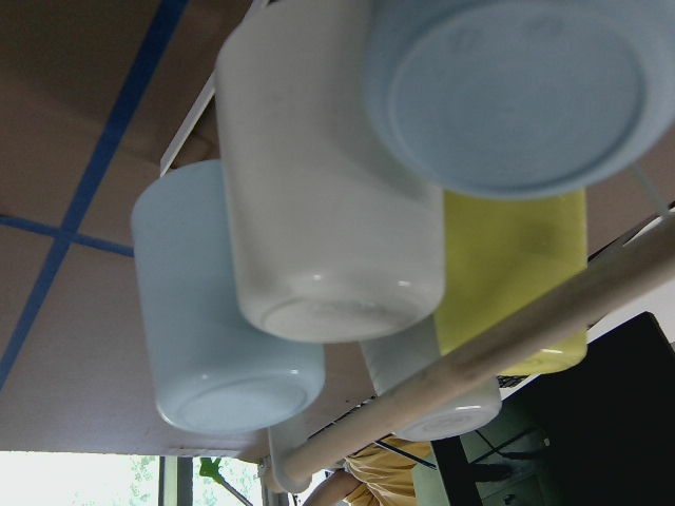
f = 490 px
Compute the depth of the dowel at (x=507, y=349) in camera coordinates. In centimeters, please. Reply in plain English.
The distance from the camera to the dowel at (x=507, y=349) is 14.7 cm.
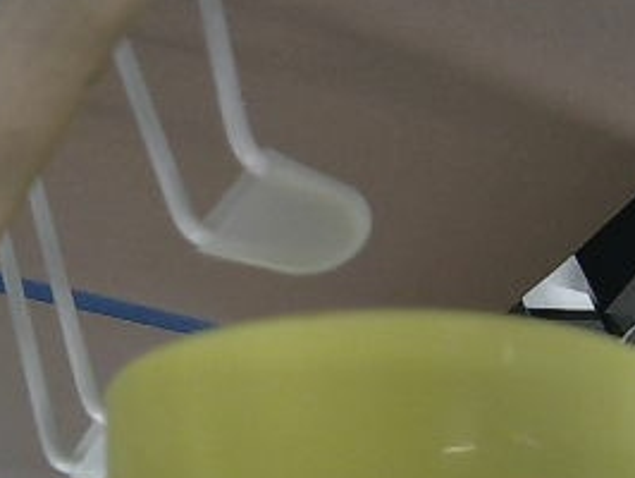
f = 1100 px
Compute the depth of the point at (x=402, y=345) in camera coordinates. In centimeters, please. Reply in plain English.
The distance from the camera to the point at (x=402, y=345) is 10.0 cm.
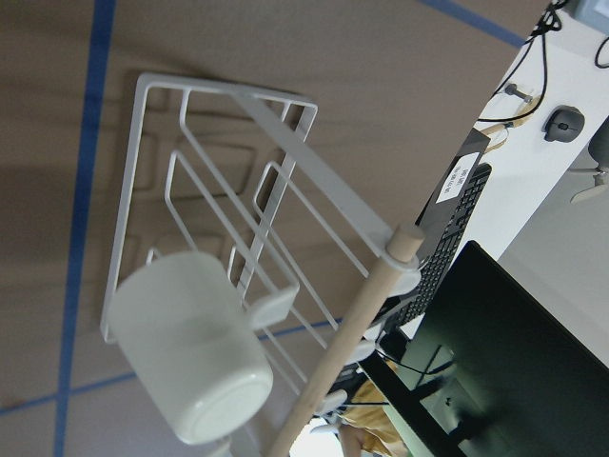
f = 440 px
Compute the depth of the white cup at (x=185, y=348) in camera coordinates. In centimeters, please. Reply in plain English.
The distance from the camera to the white cup at (x=185, y=348) is 22.0 cm.
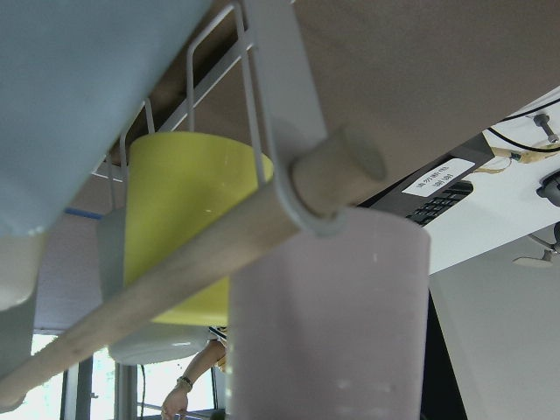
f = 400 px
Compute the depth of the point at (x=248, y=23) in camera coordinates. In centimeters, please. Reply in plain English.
The distance from the camera to the point at (x=248, y=23) is 10.3 cm.
